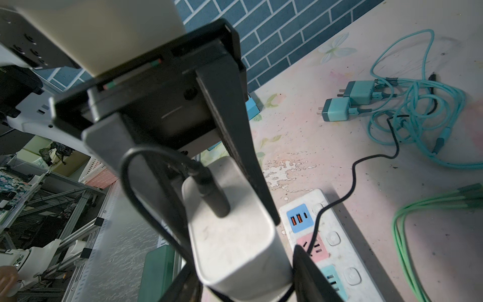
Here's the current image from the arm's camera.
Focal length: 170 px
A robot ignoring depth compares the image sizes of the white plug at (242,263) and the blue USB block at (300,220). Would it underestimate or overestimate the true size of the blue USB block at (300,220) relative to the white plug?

underestimate

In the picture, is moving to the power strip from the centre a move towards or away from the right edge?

towards

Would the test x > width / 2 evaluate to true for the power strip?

yes

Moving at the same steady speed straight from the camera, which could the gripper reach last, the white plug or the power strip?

the power strip

